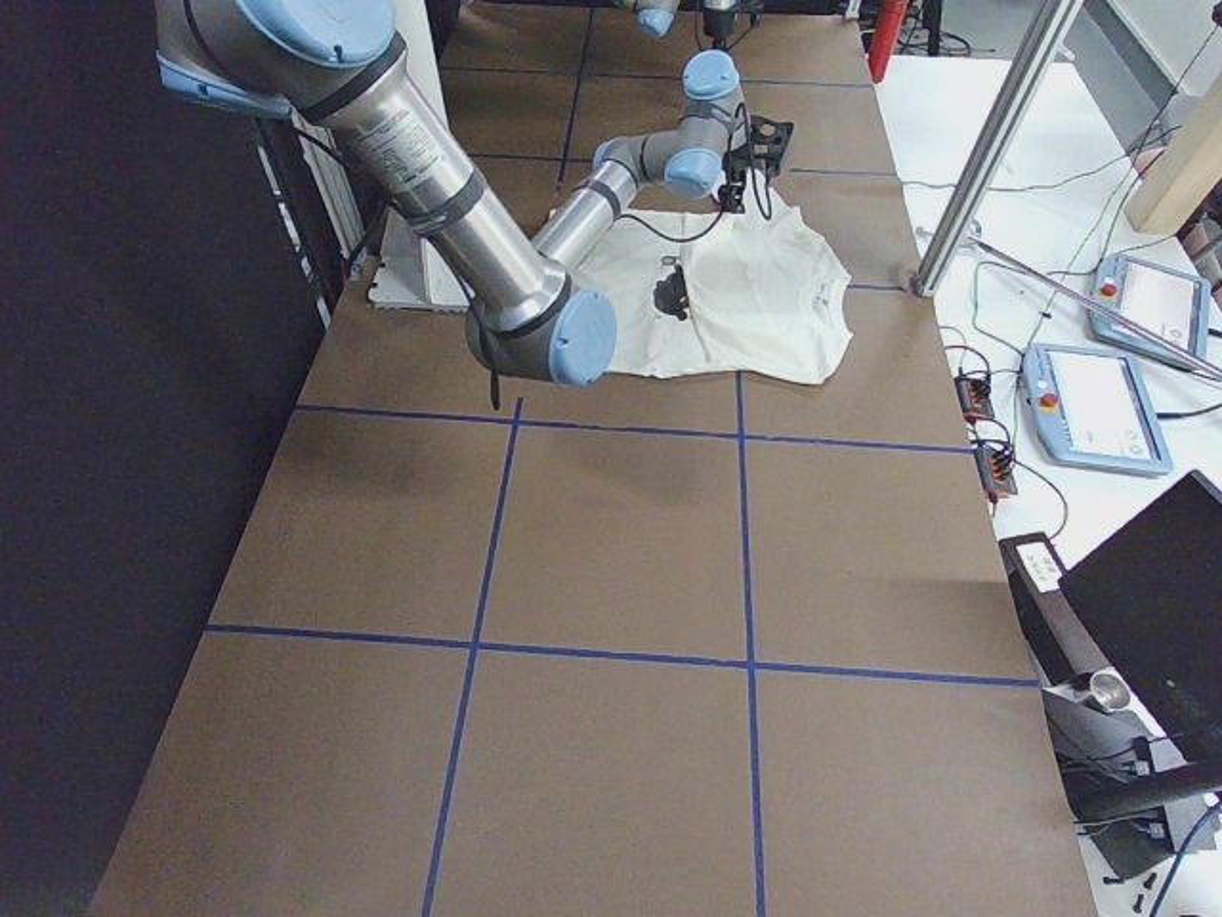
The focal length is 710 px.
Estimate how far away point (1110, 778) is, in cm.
98.1
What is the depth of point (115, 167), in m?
0.84
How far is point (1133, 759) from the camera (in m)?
0.99
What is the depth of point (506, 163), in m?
1.71
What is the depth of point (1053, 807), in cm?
90.1
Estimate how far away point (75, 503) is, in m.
0.82
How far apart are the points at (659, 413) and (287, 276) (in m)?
0.72
